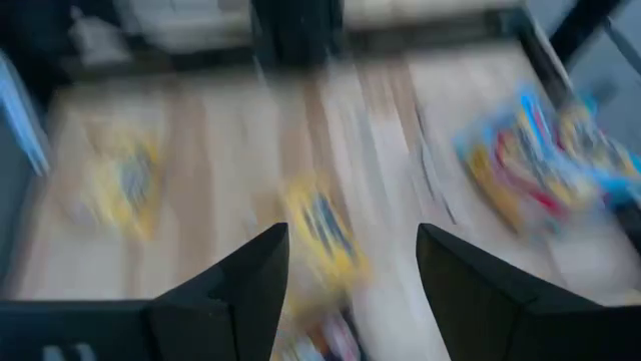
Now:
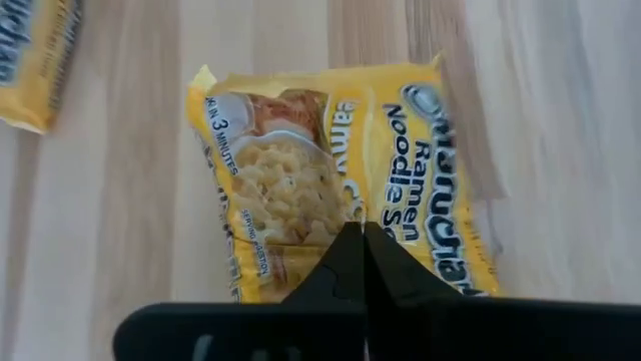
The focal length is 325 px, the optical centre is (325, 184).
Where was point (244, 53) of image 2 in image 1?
[241, 189]
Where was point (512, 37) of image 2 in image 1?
[353, 180]
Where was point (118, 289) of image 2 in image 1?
hidden
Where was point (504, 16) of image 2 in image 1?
[350, 171]
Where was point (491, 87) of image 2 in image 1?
[346, 200]
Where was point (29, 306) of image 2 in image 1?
hidden
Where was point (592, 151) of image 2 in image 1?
[385, 223]
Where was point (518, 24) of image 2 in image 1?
[355, 174]
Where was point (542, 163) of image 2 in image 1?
[367, 229]
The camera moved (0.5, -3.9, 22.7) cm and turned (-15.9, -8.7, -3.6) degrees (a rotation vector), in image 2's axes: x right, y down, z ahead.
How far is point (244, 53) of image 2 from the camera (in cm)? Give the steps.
Same point in image 1: (241, 189)
Lens distortion: small
Without the rotation = (241, 189) rotated by (15.9, 8.7, 3.6) degrees = (293, 94)
Parallax in x = 293 - 244 = 49 px
Pixels from centre = 293 - 325 = -32 px
Depth = (focal length × move right - pixels from centre × move ahead) / parallax = (325 × 0.5 - (-32) × 22.7) / 49 = (162.5 - (-726.4)) / 49 = 888.9 / 49 = 18.1 cm
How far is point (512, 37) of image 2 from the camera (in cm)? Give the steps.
Same point in image 1: (353, 180)
Lens distortion: small
Without the rotation = (353, 180) rotated by (15.9, 8.7, 3.6) degrees = (410, 89)
Parallax in x = 410 - 512 = -102 px
Pixels from centre = 410 - 325 = 85 px
Depth = (focal length × move right - pixels from centre × move ahead) / parallax = (325 × 0.5 - 85 × 22.7) / (-102) = (162.5 - 1929.5) / (-102) = -1767 / (-102) = 17.3 cm
